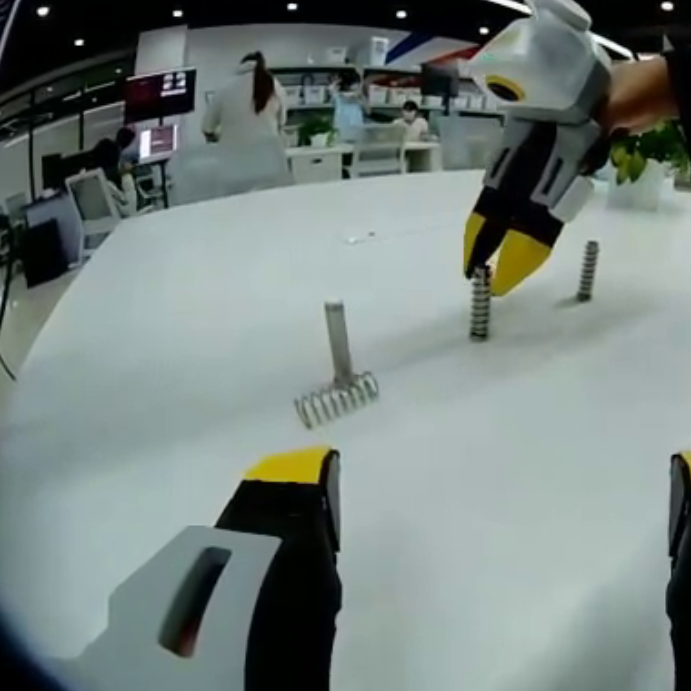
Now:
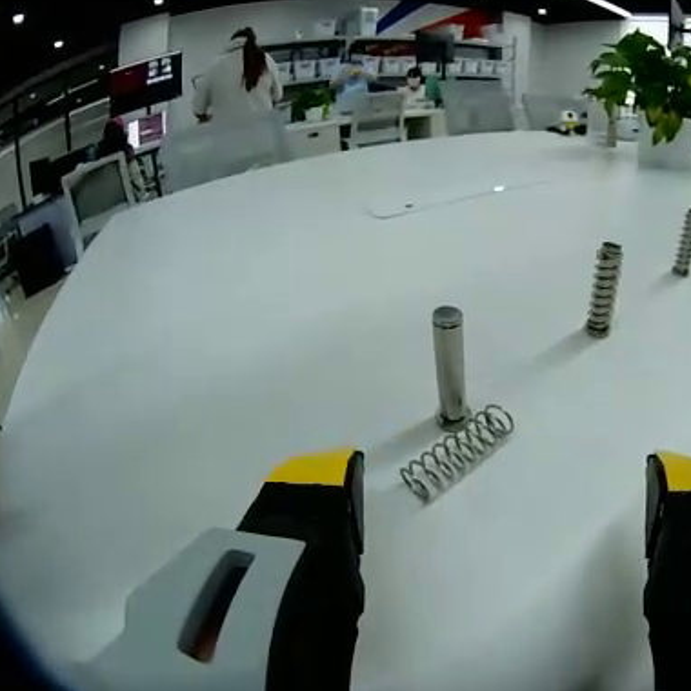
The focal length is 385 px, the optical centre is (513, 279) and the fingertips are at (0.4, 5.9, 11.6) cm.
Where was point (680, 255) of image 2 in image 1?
[583, 282]
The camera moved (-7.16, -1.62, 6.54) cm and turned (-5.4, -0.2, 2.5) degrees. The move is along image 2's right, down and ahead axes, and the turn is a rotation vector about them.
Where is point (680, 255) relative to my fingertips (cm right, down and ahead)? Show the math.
Match in image 1: (583, 282)
Lens distortion: too large to triangulate
Depth by eye ~ 30.9 cm
Right of the camera ~ 14.4 cm
Down from the camera ~ -2.0 cm
From the fingertips = (right, down, depth) - fingertips = (14.4, -2.0, 30.9) - (0.4, 5.9, 11.6) = (14.0, -7.9, 19.3) cm
Would closing now pinch that exact spot? no
